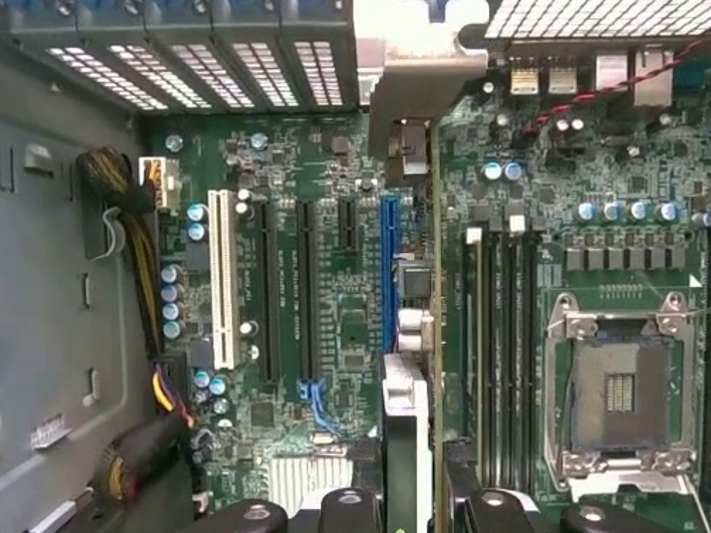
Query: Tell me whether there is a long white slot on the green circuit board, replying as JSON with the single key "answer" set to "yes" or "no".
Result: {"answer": "yes"}
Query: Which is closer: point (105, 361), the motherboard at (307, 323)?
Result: point (105, 361)
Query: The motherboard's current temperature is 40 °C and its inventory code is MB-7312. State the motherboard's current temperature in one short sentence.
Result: The motherboard's current temperature is 40 °C.
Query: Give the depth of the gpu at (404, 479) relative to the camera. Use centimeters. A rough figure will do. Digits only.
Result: 13
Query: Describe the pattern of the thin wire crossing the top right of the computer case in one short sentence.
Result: It is a twisted pattern of red and black.
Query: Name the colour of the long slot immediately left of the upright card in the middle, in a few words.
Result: The blue slot
